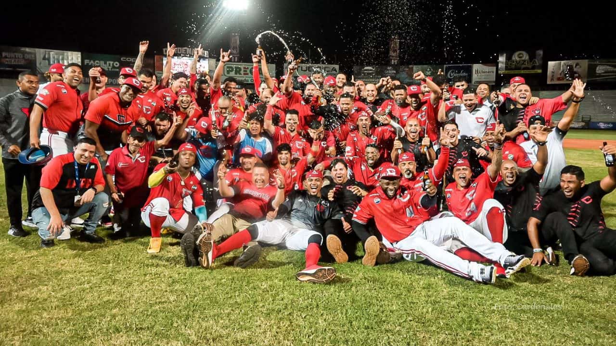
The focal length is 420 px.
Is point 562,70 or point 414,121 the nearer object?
point 414,121

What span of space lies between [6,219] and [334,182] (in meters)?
5.29

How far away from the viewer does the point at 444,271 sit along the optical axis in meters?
4.59

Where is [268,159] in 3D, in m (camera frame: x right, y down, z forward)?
(-0.60, -0.20, 6.37)

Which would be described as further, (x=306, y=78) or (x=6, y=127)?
(x=306, y=78)

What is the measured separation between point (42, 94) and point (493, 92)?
6.91 metres

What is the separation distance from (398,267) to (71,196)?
4346mm

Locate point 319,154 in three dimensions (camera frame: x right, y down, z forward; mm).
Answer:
(170, -278, 6281)

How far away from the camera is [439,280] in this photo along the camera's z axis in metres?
4.30

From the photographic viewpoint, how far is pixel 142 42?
7.36 meters

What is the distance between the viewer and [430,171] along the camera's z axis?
5281 millimetres

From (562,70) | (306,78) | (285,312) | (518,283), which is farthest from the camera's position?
(562,70)

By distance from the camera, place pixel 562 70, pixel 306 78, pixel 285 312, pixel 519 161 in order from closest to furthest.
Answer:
1. pixel 285 312
2. pixel 519 161
3. pixel 306 78
4. pixel 562 70

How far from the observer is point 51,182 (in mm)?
5262

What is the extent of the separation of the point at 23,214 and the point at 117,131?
7.73ft

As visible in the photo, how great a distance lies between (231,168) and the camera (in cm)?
607

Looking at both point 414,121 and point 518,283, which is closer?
point 518,283

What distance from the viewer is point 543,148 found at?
5.01m

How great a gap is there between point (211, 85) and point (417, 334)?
6031 millimetres

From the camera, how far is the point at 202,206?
19.0 ft

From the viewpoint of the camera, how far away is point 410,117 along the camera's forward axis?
685 centimetres

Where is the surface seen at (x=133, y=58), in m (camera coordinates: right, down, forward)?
(-14.15, -9.25, 33.81)

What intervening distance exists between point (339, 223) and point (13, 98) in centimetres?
508
